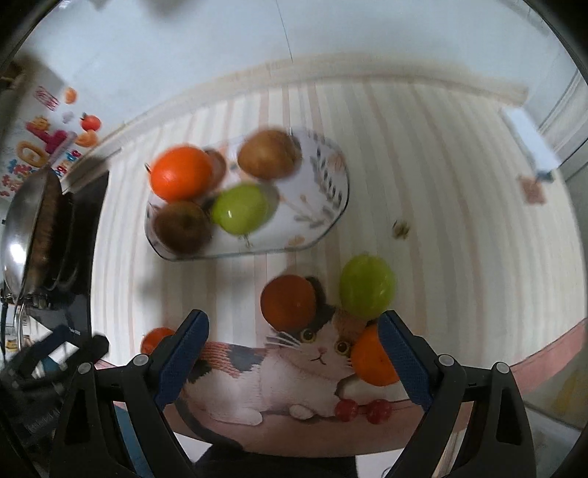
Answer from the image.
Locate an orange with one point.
375,362
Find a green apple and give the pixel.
241,210
